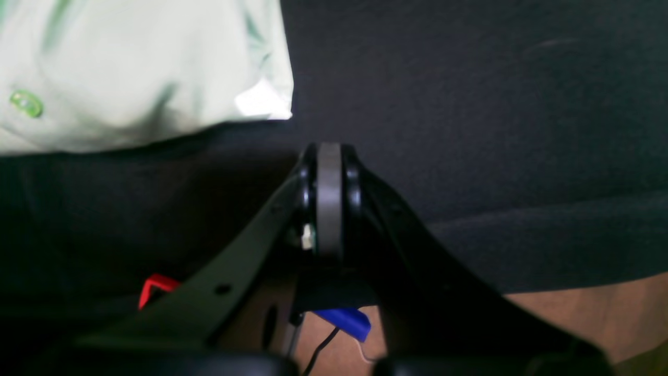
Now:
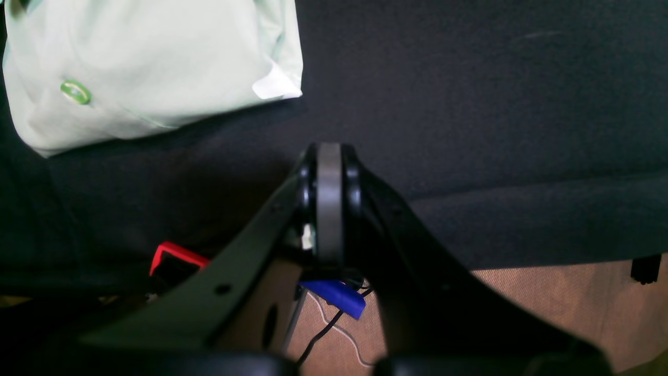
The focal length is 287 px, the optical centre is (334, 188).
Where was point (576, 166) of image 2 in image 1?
[597, 184]
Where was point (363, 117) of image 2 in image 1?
[363, 137]
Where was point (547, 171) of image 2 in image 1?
[565, 189]
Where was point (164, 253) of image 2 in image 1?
[152, 287]
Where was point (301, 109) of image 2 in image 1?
[292, 129]
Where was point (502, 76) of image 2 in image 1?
[515, 89]
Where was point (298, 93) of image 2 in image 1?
[288, 114]
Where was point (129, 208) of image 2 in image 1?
[113, 239]
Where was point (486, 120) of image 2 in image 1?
[498, 137]
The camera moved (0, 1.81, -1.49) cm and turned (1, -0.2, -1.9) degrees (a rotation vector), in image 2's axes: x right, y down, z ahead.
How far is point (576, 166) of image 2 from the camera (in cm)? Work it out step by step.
In image 1: (597, 184)
Lens distortion: small
With the camera's turn undone = (597, 184) rotated by (-1, 0.2, 1.9) degrees = (599, 198)
Shift in y = 198 - 166 = 32 px
Pixels from centre = 198 - 188 = 10 px
Depth = (focal length * move down - pixels from centre * move ahead) / shift = (287 * 1.81 - 10 * (-1.49)) / 32 = (519.47 - (-14.9)) / 32 = 534.37 / 32 = 16.7 cm
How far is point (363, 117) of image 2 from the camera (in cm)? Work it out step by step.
In image 1: (363, 137)
Lens distortion: small
With the camera's turn undone = (363, 137) rotated by (-1, 0.2, 1.9) degrees = (366, 143)
Shift in y = 143 - 117 = 26 px
Pixels from centre = 143 - 188 = -45 px
Depth = (focal length * move down - pixels from centre * move ahead) / shift = (287 * 1.81 - (-45) * (-1.49)) / 26 = (519.47 - 67.05) / 26 = 452.42 / 26 = 17.4 cm
